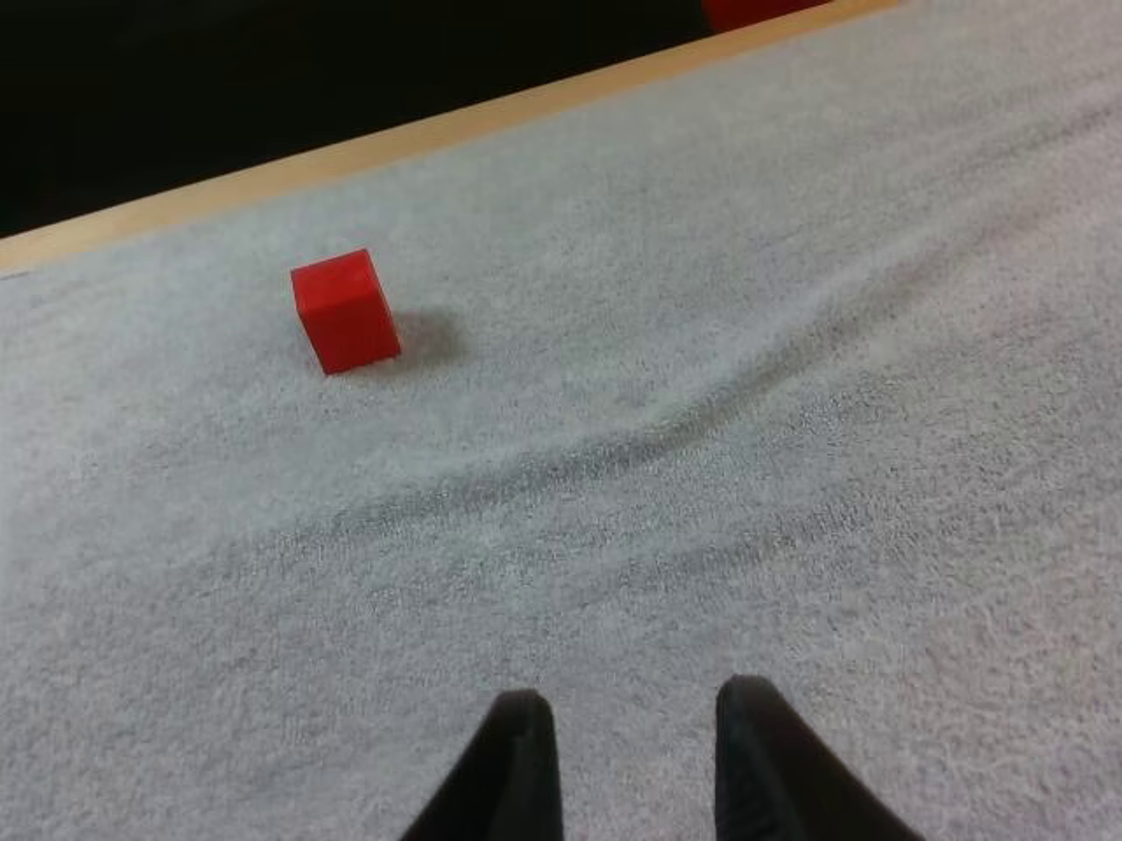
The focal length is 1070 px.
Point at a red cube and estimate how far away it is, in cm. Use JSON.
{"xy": [340, 302], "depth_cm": 49.1}
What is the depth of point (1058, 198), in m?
0.54
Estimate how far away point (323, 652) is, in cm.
39.4
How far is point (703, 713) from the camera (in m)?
0.35
